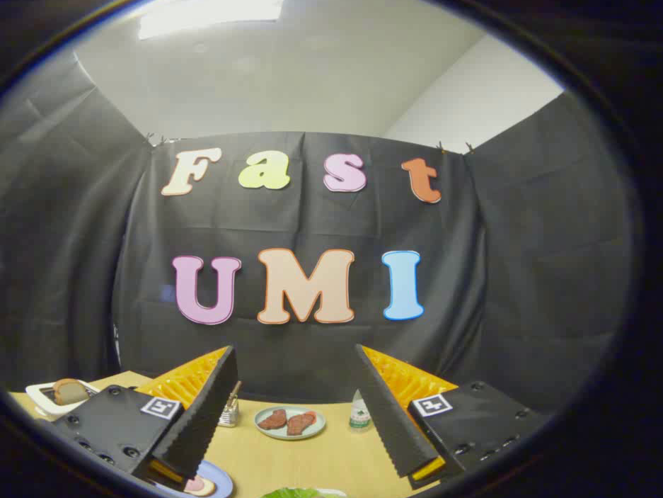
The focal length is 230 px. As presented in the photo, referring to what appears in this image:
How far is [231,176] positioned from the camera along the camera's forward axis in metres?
0.95

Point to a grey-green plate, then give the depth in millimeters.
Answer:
(290, 423), 462 millimeters

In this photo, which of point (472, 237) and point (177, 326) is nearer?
point (177, 326)

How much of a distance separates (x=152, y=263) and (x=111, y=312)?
0.36 meters

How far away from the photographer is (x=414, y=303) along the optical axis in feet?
2.78

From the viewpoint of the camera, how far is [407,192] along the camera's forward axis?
1009mm

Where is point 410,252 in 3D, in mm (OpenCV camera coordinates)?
(325, 14, 911)

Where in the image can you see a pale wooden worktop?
(294, 460)

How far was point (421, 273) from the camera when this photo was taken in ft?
2.94

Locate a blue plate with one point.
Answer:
[223,483]

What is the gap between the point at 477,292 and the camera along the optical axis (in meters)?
0.86

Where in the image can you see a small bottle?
[360, 412]

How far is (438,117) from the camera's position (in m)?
1.53

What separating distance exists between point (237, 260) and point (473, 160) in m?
1.37

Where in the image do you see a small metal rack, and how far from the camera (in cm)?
(229,414), 41.7 cm

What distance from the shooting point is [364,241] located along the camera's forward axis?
2.994ft

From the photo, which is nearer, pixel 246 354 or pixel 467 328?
pixel 246 354

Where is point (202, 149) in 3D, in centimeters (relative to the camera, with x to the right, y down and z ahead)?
(-66.8, -63.6, 100.5)

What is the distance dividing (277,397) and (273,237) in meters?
0.73

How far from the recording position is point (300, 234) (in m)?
0.89

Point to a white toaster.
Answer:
(54,401)

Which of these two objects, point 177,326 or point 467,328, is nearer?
point 177,326

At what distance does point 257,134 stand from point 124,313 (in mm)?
1215
